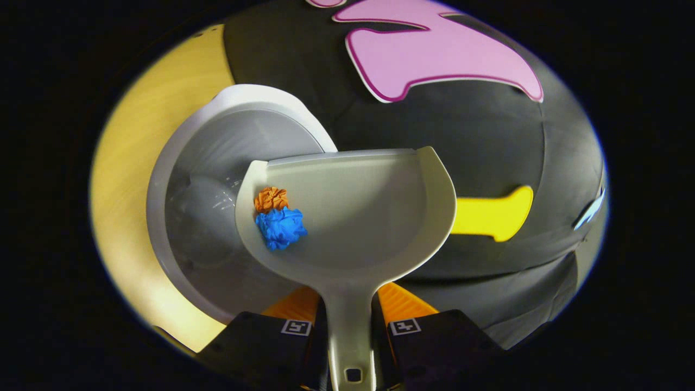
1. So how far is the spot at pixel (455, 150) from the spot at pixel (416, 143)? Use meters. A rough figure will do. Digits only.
0.07
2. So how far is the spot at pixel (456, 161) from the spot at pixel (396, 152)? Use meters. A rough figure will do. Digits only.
0.14
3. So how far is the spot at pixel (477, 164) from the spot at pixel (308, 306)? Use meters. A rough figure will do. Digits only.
0.32
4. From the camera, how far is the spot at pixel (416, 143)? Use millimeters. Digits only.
258
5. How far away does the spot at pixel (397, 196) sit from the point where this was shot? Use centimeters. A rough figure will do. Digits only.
18
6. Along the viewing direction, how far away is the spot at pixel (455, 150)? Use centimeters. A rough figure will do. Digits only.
24
